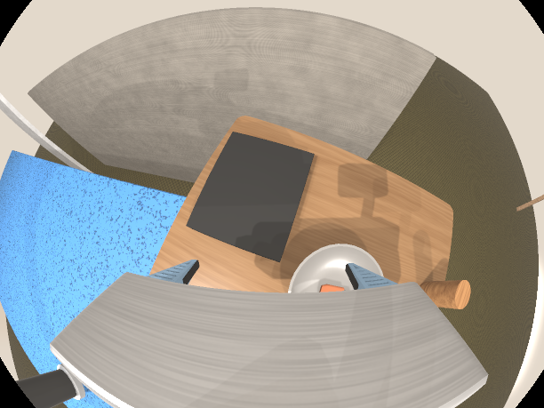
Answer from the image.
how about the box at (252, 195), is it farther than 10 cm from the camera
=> Yes.
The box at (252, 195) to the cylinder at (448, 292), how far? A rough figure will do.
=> 28 cm.
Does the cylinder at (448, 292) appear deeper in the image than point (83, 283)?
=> No.
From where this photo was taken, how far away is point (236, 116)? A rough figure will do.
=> 58 cm.
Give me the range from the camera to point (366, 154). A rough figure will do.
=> 61 cm.
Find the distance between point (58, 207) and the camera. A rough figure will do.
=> 26 cm.
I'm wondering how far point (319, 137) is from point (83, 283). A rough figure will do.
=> 72 cm.
